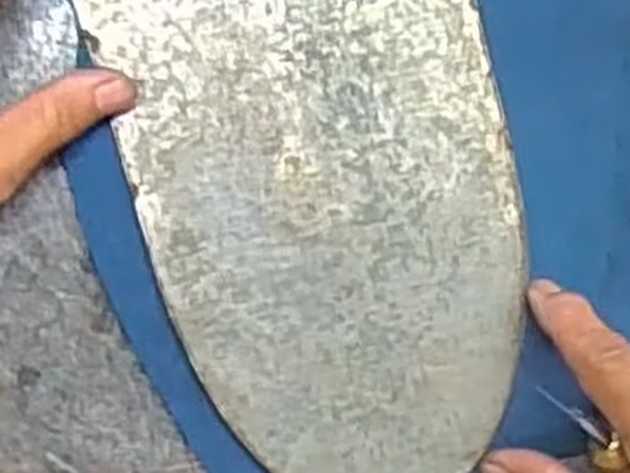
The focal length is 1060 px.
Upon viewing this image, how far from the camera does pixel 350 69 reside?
396 mm

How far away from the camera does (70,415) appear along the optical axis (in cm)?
39.0

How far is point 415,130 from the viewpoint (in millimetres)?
398

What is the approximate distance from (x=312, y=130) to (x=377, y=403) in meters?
0.104

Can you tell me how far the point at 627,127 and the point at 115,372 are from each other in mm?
216

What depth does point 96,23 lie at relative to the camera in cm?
38.8

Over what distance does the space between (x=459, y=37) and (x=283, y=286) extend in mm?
115

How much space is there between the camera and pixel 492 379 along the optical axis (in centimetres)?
39.8

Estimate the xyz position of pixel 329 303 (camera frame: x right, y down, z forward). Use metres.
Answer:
(0.005, 0.025, 0.394)

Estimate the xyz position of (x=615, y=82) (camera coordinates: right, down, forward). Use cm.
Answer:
(11.7, -6.0, 40.8)

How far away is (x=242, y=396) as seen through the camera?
390 mm

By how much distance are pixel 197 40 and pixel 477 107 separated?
0.355 feet

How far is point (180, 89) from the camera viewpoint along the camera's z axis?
0.391 meters

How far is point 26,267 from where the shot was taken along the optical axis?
0.389m

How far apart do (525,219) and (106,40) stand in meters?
0.171

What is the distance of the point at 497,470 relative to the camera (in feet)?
1.274

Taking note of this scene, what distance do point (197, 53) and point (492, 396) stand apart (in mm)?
169

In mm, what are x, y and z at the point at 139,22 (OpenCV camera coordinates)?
(-65, -79, 389)
